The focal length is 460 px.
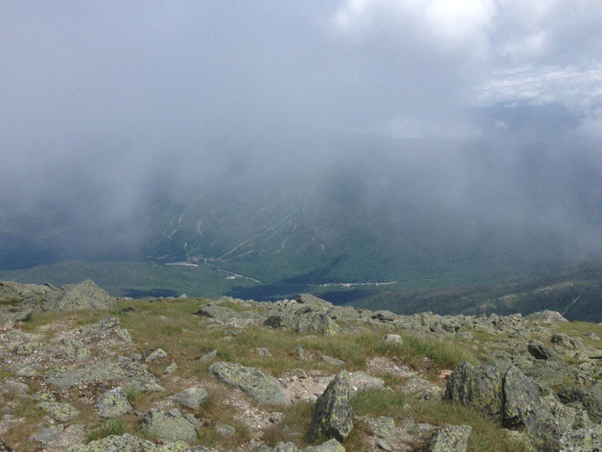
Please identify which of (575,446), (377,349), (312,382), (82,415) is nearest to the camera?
(575,446)

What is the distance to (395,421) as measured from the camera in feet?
67.8

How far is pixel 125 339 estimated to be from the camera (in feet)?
105

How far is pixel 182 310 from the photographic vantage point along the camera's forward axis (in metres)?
57.8

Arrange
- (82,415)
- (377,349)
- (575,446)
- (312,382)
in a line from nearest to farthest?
(575,446)
(82,415)
(312,382)
(377,349)

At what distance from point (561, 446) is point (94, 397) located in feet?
64.1

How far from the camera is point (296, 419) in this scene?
2063cm

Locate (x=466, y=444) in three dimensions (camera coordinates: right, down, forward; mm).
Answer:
(6136, 8153, 17387)

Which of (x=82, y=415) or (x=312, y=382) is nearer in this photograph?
(x=82, y=415)

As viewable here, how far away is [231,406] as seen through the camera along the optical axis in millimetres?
21769

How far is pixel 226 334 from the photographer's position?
36.3 meters

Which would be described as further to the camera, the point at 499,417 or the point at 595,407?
the point at 595,407

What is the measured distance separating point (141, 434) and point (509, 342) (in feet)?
199

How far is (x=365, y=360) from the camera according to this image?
30026 millimetres

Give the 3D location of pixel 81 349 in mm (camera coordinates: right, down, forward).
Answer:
(-13707, 7782, 28580)

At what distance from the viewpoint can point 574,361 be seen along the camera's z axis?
2236 inches

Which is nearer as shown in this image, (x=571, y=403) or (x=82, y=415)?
(x=82, y=415)

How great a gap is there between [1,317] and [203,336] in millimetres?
16510

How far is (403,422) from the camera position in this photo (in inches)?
813

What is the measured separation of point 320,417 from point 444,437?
4827 mm

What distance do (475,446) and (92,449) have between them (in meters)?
14.2

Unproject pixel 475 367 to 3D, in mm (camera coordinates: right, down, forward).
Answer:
(8643, 7069, 23190)

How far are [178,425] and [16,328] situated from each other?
72.5 ft
